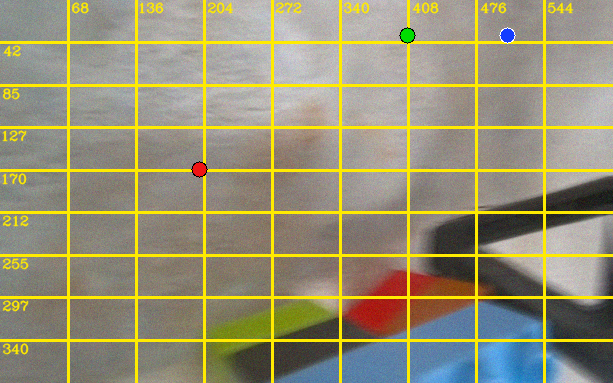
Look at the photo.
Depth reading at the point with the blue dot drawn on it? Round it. 20 centimeters
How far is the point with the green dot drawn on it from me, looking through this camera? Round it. 16 centimeters
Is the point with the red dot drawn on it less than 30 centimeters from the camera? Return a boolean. true
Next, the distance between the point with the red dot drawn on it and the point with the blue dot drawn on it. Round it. 16 centimeters
